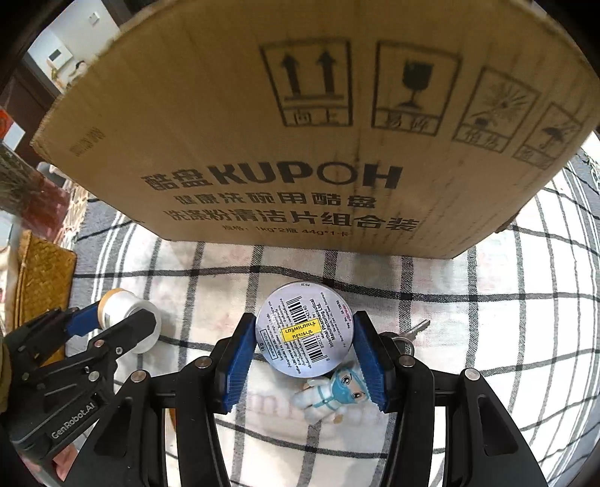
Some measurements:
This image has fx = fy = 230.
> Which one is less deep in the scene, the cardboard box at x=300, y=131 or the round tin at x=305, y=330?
The cardboard box
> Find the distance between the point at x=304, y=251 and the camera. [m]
Approximately 0.16 meters
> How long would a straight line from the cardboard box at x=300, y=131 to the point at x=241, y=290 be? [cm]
Approximately 13 centimeters
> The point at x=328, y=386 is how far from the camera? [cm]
Approximately 11 centimeters
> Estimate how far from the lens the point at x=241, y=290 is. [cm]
Approximately 16 centimeters
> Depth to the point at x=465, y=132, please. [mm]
Approximately 39 millimeters
